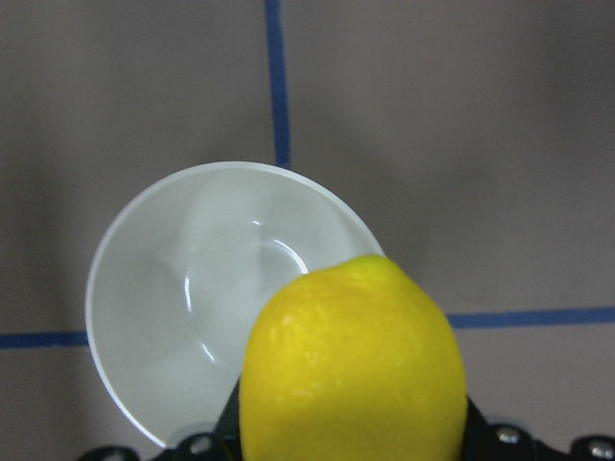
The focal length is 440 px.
The direct distance between the surface at (65, 332) and the surface at (258, 28) works out to 234 mm.
The distance between the lens and the surface at (353, 48) is 267 mm.
Relative to the camera, the surface at (447, 421) sits at a depth of 116 mm.
Going straight from the surface at (85, 396) to the surface at (277, 393) covers 245 mm.
